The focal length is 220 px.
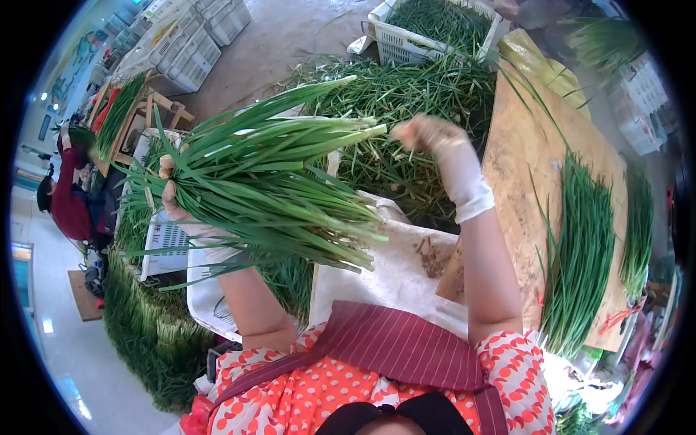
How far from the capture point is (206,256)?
24.4 centimetres

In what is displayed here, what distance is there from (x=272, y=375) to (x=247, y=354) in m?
0.05

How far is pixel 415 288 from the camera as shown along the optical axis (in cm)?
34.3

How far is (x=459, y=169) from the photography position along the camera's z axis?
220 millimetres

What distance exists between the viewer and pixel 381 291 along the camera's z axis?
32.9 cm

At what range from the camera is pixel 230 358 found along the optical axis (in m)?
0.20

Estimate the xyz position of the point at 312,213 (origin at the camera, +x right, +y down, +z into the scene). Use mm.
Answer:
(-33, -2, 196)

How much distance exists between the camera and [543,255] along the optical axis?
312 millimetres

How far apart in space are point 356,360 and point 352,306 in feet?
0.29

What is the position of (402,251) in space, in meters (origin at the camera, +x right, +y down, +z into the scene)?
(0.097, 0.065, 0.402)

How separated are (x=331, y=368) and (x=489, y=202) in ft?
0.83

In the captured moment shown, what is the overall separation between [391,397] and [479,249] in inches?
7.74

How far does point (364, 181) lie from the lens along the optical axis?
63.5cm

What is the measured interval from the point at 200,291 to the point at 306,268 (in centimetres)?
39.9

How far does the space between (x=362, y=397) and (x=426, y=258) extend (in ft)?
0.91

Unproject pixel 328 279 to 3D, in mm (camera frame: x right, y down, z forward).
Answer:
(-40, 115, 397)

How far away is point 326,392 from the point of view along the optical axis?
0.17 meters

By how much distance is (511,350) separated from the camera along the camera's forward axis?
0.17 m
